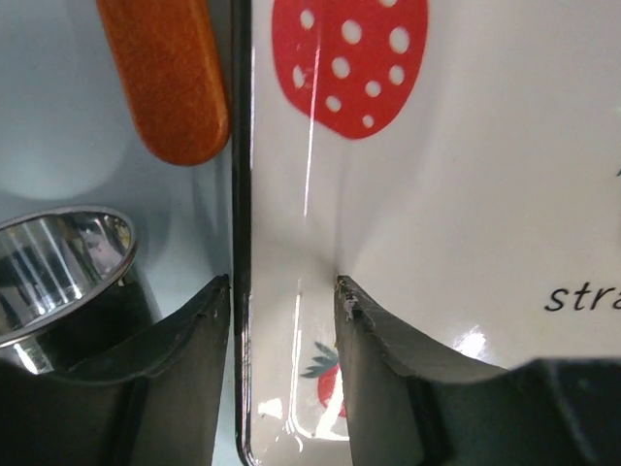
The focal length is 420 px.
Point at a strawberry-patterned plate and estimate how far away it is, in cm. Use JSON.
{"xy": [472, 162], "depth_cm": 13.4}
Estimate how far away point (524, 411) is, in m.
0.036
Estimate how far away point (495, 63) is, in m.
0.120
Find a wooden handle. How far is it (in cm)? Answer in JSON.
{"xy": [157, 29], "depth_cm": 9.9}
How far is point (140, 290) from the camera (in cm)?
12.0
